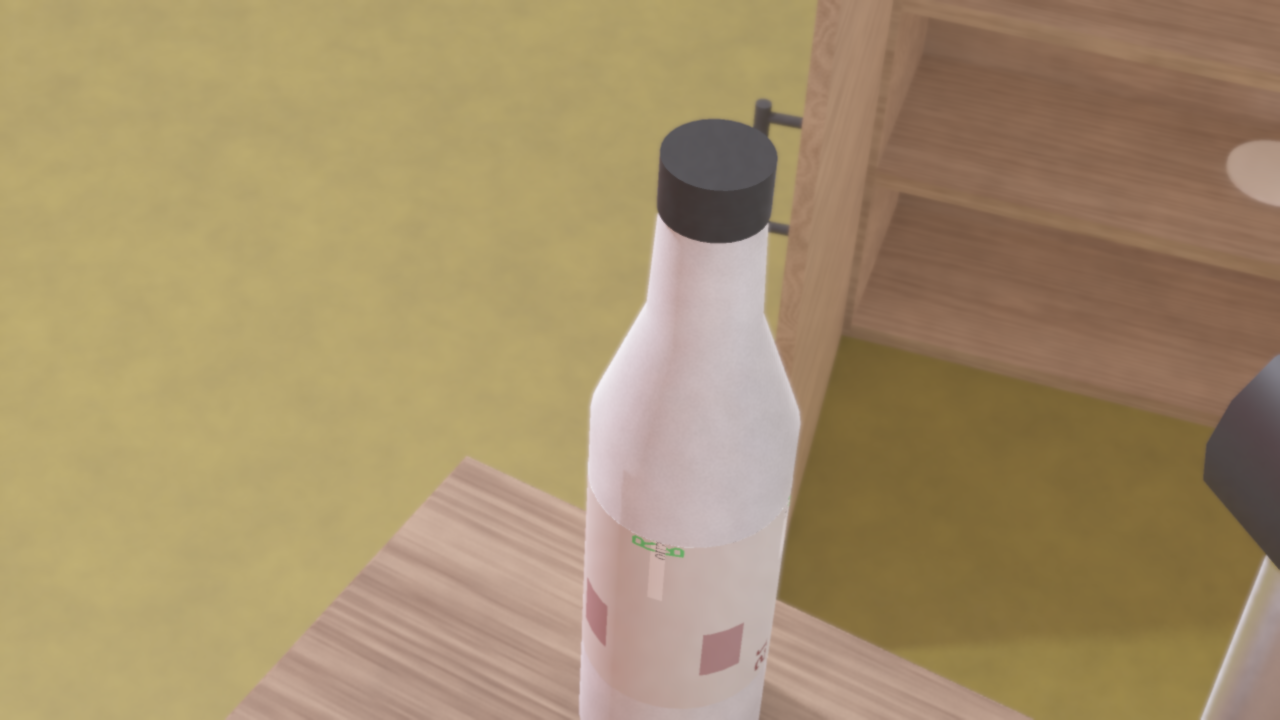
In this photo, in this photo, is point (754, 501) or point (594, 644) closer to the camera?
point (754, 501)

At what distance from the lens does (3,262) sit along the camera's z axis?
1.92m

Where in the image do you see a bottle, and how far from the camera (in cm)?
(691,453), 53.4 cm

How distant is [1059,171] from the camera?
5.817 ft

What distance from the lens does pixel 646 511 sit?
0.55 meters

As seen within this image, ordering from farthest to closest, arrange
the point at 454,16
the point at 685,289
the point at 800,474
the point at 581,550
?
the point at 454,16 → the point at 800,474 → the point at 581,550 → the point at 685,289

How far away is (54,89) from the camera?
2.13 meters

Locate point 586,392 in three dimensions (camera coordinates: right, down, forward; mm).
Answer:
(-50, 30, 1826)

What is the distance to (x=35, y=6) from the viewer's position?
224.6 centimetres

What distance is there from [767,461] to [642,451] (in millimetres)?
35

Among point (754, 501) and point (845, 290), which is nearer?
point (754, 501)

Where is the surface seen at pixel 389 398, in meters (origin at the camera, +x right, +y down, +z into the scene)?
(-0.231, 0.035, 1.809)

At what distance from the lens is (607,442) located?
54.7cm

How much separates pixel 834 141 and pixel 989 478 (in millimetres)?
528

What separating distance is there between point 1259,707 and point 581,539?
0.900 ft

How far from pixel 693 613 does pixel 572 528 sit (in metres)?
0.14

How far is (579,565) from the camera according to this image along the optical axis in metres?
0.70

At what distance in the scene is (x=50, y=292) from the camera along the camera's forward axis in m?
1.89
